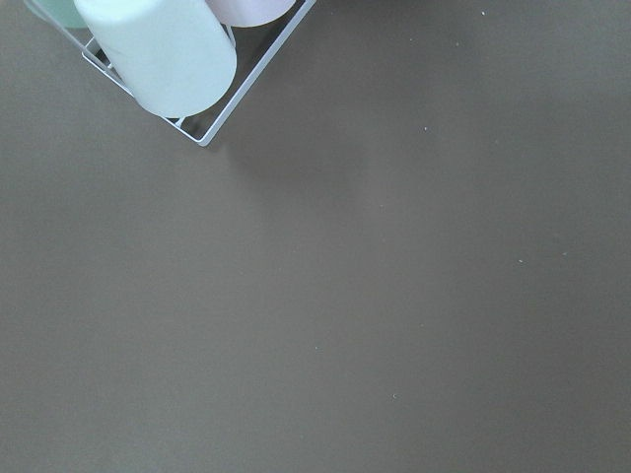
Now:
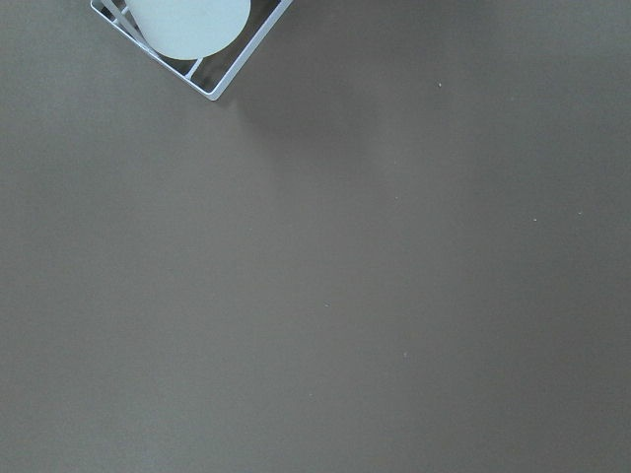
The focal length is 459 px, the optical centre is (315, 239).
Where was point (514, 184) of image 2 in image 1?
[500, 227]
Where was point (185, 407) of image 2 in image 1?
[178, 450]
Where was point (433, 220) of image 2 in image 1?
[421, 262]
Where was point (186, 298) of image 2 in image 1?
[178, 341]
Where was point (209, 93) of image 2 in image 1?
[199, 140]
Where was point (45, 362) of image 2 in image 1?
[40, 405]
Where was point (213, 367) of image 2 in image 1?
[205, 409]
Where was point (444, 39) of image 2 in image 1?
[429, 84]
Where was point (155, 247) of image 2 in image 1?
[147, 292]
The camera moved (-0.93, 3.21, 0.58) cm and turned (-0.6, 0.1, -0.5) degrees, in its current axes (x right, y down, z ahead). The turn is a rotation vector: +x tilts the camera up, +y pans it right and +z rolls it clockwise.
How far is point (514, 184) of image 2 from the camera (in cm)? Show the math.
Same point in image 1: (500, 227)
Lens distortion: small
Without the rotation = (500, 227) rotated by (0.6, -0.1, 0.5) degrees = (499, 224)
Parallax in y = 224 - 184 = 40 px
Pixels from centre = 224 - 239 = -15 px
Depth = (focal length · move down - pixels from centre · move ahead) / parallax = (459 · 3.21 - (-15) · 0.58) / 40 = (1473.39 - (-8.7)) / 40 = 1482.09 / 40 = 37.1 cm
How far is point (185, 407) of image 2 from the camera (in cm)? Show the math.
Same point in image 1: (178, 450)
Lens distortion: small
Without the rotation = (178, 450) rotated by (0.6, -0.1, 0.5) degrees = (176, 443)
Parallax in y = 443 - 407 = 36 px
Pixels from centre = 443 - 239 = 204 px
Depth = (focal length · move down - pixels from centre · move ahead) / parallax = (459 · 3.21 - 204 · 0.58) / 36 = (1473.39 - 118.32) / 36 = 1355.07 / 36 = 37.6 cm
